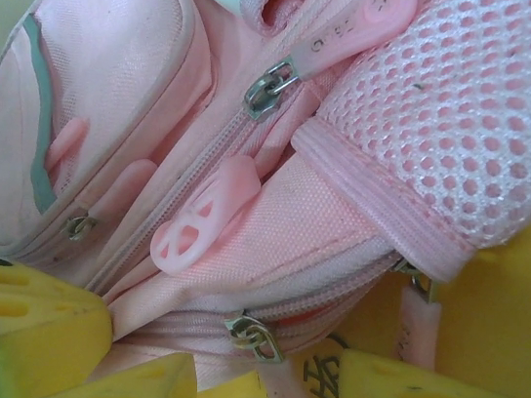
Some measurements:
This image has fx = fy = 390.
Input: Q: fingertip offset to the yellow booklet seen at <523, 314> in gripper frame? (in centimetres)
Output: 5.5 cm right; 1.9 cm up; 0.3 cm back
